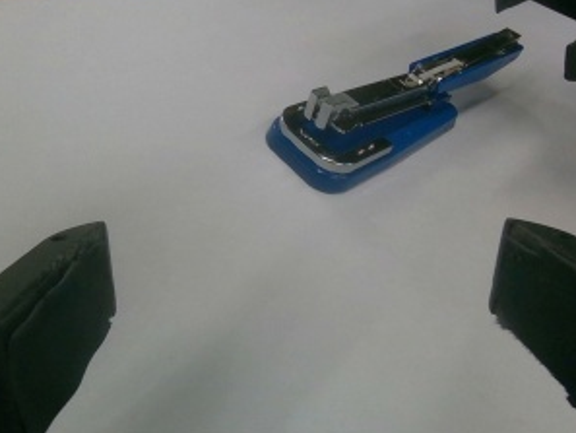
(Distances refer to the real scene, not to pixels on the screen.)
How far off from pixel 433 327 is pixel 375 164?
91 millimetres

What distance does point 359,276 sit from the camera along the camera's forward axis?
0.618 ft

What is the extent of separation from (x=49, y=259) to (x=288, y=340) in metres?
0.105

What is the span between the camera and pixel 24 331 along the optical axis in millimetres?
60

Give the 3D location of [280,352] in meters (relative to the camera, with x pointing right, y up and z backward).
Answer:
(-0.003, -0.050, -0.156)

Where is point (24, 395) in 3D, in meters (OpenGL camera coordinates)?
(-0.040, -0.027, -0.060)

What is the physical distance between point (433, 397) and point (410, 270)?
0.185ft

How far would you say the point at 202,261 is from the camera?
0.174 m

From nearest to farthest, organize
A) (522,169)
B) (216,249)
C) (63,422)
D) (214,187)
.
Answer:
1. (63,422)
2. (216,249)
3. (214,187)
4. (522,169)

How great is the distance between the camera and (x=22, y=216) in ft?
0.546

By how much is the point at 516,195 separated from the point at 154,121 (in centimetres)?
21.4

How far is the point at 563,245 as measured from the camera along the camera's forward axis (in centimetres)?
7.9

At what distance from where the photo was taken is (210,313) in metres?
0.159

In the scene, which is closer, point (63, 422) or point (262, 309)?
point (63, 422)

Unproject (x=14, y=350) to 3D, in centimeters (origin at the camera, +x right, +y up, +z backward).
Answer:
(-4.0, -1.9, -5.8)

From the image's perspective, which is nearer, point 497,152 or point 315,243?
point 315,243

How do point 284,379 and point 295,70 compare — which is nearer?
point 284,379

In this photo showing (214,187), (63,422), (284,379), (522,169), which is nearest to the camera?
(63,422)

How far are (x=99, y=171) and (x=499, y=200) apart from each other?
0.217 metres

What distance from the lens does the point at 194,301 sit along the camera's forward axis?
161 millimetres

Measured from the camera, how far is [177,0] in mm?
325

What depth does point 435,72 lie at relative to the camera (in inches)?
10.56

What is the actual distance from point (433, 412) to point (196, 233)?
0.115 meters
